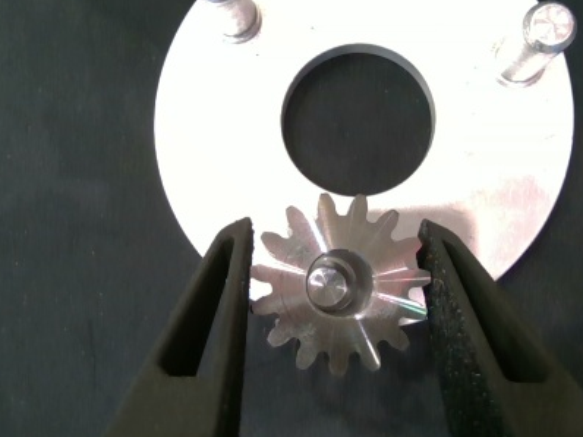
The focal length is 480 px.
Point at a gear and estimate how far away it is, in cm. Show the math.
Location: (344, 277)
Edge pixels: (260, 281), (419, 288)
Apparent span = √((419 − 260)² + (288 − 281)²) = 159 px
Physical span ≈ 3.9 cm
Depth = focal length × physical span / apparent span = 480 × 3.9 / 159 = 11.8 cm
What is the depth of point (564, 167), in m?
0.152
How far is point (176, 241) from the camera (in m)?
0.168
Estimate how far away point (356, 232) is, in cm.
11.7
